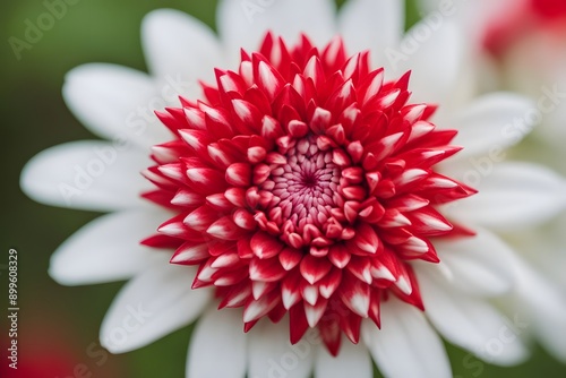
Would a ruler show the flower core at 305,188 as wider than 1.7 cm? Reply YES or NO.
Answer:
YES
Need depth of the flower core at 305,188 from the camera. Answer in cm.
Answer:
13.9
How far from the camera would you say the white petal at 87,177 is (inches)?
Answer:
6.0
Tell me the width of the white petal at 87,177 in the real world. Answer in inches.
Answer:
0.4
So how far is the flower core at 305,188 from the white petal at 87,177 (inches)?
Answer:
1.2
